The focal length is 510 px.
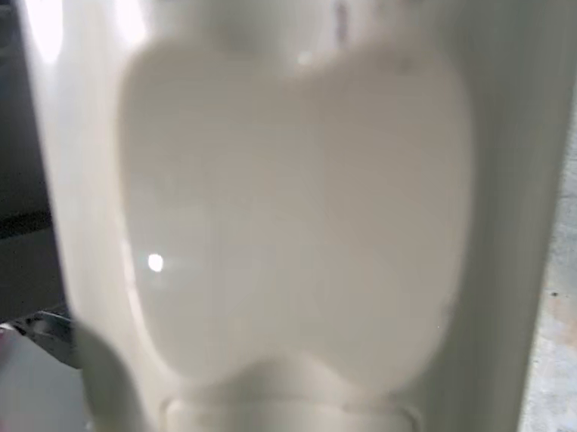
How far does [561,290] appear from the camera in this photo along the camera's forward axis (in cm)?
26.9

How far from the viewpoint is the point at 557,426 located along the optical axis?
23.4 cm

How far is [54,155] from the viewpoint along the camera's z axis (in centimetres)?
5.3

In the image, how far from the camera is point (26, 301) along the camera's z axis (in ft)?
0.41
